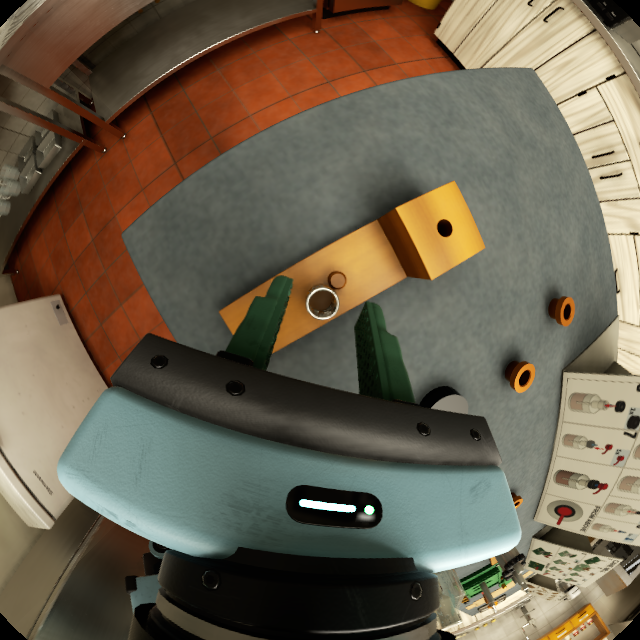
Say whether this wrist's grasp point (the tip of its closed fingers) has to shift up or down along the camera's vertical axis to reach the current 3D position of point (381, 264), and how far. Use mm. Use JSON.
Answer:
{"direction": "up", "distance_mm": 32}

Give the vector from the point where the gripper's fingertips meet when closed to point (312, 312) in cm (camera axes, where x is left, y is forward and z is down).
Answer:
(0.8, 1.4, 0.5)

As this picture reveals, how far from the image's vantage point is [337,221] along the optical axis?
190 millimetres

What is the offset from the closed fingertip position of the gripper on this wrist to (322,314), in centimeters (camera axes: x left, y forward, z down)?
(0.1, 2.4, 0.6)

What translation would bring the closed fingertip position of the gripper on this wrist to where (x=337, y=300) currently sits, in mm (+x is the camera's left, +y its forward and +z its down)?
(-8, 12, -3)

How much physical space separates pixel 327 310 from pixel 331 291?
0.083 feet

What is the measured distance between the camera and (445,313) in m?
0.208

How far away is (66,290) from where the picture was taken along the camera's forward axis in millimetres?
983

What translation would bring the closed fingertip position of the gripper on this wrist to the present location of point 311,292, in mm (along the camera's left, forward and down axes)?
(8, 10, -8)

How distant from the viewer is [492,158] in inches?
7.07

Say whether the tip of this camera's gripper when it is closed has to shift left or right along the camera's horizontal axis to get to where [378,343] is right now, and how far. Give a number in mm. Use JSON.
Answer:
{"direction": "right", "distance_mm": 23}

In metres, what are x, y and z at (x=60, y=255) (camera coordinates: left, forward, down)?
(1.492, 0.938, -0.371)

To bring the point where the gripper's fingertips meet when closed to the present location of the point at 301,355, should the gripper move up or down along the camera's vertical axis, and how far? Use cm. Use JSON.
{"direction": "down", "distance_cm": 3.8}

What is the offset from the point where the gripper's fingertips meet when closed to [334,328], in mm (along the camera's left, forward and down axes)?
(-8, 54, 16)

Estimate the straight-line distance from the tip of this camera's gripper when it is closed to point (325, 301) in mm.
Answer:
42

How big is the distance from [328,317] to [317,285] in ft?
0.088

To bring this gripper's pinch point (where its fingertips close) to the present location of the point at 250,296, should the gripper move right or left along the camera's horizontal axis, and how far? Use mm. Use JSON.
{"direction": "left", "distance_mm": 55}

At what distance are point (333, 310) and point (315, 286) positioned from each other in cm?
2.3

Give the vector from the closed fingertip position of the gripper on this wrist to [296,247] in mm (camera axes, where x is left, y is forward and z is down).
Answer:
(21, 40, -45)

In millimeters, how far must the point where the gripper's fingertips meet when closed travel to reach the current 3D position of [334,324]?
56
